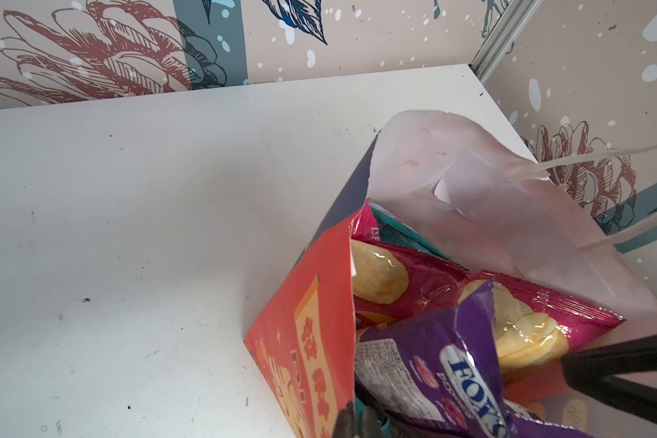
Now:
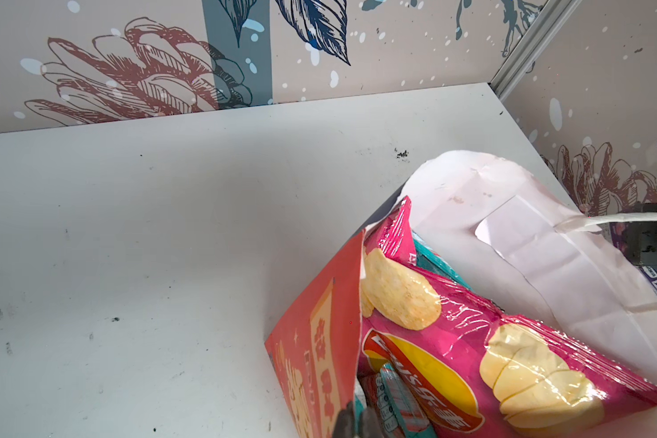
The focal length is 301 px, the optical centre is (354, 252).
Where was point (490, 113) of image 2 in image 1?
[470, 94]
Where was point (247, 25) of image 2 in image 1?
[216, 0]
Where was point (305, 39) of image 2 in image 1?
[279, 16]
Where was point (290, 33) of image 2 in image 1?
[263, 9]
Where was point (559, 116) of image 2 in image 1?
[537, 96]
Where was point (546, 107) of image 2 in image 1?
[526, 88]
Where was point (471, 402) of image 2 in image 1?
moved
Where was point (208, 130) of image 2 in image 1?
[180, 111]
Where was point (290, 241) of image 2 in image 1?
[267, 221]
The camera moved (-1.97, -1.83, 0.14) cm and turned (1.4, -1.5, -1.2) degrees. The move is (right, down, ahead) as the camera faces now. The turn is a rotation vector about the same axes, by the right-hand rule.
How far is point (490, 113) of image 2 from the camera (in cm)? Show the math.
Match in image 1: (470, 94)
Lens distortion: small, but non-square pixels can throw off triangulation
Depth: about 66.3 cm
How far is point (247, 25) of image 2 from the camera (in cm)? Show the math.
Match in image 1: (216, 0)
Lens distortion: small, but non-square pixels can throw off triangulation
Depth: about 40.7 cm
